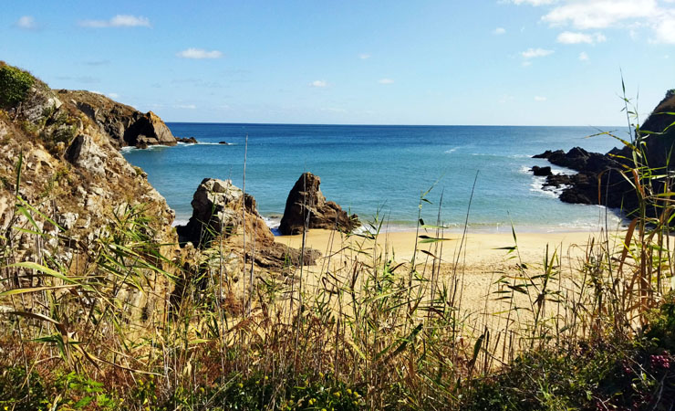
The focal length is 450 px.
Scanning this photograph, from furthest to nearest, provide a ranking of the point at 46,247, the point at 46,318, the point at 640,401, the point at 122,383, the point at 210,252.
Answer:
the point at 46,247
the point at 210,252
the point at 122,383
the point at 640,401
the point at 46,318

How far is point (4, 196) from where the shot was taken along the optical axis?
7059 mm

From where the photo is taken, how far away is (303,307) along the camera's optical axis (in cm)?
348

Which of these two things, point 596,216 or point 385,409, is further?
point 596,216

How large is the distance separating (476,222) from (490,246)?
693cm

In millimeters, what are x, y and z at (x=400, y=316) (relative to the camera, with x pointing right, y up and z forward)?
(557, -973, 3928)

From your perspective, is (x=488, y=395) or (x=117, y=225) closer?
(x=488, y=395)

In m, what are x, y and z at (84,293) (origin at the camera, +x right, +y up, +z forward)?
(-1.51, -0.53, 2.67)

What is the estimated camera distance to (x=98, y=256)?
3059mm

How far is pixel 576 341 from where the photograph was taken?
3.48 metres

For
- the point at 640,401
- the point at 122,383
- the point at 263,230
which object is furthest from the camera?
the point at 263,230

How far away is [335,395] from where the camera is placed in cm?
302

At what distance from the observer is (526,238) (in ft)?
67.3

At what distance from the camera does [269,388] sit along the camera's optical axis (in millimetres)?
3150

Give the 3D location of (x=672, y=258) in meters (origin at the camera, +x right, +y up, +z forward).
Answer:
(2.79, -0.44, 3.73)

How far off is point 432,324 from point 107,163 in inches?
333

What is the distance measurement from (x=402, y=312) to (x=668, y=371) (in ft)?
7.81

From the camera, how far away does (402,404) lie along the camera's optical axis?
10.5 feet

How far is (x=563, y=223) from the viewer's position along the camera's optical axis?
993 inches

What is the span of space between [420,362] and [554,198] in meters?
33.4

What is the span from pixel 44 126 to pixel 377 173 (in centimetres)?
3799

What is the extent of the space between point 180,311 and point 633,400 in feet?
10.5
